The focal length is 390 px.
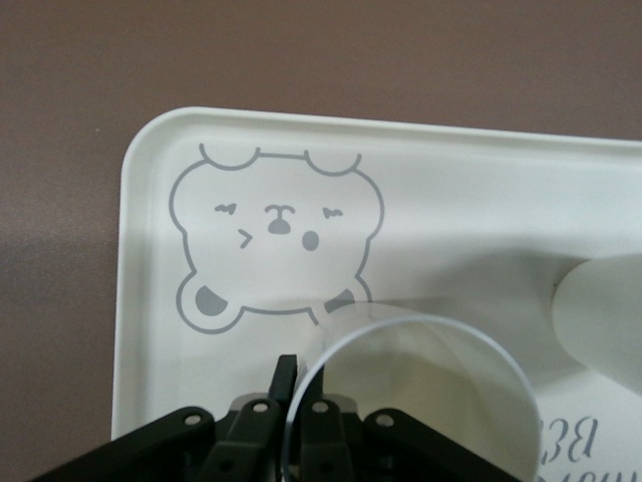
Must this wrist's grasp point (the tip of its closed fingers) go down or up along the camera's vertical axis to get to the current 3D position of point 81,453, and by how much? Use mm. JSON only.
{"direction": "down", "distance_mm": 34}

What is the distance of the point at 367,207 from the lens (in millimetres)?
191

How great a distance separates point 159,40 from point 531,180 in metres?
0.198

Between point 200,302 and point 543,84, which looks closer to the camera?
point 200,302

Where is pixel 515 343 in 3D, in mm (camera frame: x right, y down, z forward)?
(99, 51, 201)

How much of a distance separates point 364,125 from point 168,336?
0.446ft

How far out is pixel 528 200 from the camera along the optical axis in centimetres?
20.1

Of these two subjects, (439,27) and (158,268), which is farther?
(439,27)

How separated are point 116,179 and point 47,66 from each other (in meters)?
0.060

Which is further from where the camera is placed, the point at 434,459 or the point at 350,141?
the point at 350,141

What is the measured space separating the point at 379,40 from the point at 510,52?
0.071m

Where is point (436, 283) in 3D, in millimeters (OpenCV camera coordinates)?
(57, 19, 195)

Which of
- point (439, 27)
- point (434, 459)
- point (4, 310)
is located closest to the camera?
point (434, 459)

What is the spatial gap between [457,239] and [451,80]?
8.2cm

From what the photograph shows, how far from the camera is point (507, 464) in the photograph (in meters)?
0.145

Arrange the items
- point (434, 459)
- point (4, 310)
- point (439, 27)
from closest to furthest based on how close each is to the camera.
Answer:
point (434, 459) → point (4, 310) → point (439, 27)

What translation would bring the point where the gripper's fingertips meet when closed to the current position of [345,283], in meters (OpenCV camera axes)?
(0.021, -0.044, 0.025)

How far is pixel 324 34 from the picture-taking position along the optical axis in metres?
0.193

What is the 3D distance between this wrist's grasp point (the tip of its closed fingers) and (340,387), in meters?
0.039

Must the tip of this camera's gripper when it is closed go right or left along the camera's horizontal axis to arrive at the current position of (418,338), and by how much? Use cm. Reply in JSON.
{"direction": "right", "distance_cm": 5.7}

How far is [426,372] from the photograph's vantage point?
18.8 cm

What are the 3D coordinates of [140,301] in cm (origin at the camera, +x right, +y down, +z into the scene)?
(-8.5, 2.6, 17.9)

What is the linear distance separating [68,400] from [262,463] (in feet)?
0.424

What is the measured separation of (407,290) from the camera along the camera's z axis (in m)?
0.193

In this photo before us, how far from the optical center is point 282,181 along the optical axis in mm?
186

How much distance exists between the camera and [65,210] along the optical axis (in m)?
0.178

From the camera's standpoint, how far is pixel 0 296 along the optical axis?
175 mm
